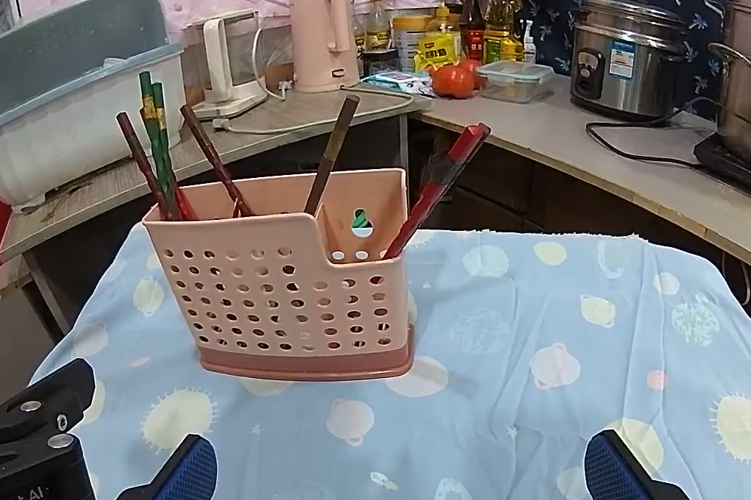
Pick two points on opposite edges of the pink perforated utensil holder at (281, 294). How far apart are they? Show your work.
Actual size ≈ 16.0 cm
Opposite edges: (273, 176), (282, 379)
Size in pixels = sqrt((282 - 273)^2 + (379 - 176)^2) = 203 px
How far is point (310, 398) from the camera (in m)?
0.341
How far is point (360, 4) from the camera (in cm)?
99.0
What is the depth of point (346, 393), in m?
0.345
